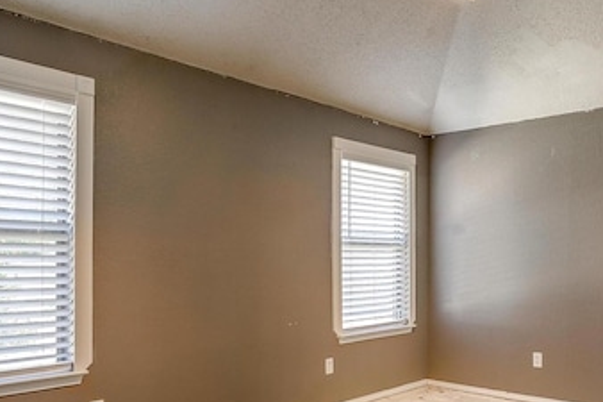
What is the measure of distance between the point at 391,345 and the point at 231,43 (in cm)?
273

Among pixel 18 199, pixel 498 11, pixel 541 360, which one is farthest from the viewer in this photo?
pixel 541 360

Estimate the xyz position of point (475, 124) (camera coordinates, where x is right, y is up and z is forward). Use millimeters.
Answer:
(1522, 660, 4804)

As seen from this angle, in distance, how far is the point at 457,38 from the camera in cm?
391

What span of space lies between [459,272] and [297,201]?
1747mm

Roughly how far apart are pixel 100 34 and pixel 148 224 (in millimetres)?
1037

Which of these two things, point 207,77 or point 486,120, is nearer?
point 207,77

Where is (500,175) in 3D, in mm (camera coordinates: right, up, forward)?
(1714, 213, 4667)

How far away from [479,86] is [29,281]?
10.8 ft

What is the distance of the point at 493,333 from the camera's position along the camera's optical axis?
456 cm

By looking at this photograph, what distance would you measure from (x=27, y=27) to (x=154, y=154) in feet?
2.74

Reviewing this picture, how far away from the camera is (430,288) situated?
507 centimetres

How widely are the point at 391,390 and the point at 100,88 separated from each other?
3.21 metres

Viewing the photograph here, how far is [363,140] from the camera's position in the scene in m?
4.65

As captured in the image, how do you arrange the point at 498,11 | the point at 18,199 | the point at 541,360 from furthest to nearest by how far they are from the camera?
the point at 541,360 > the point at 498,11 > the point at 18,199

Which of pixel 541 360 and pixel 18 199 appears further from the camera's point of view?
pixel 541 360

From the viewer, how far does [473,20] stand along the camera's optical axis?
146 inches

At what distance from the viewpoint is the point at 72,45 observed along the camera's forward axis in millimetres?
3233

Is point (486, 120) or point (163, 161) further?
point (486, 120)

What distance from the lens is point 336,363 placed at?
4.25m

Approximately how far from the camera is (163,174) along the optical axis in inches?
137

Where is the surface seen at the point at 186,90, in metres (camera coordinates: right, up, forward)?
(-0.67, 0.65, 3.64)

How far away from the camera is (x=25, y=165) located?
3002 mm
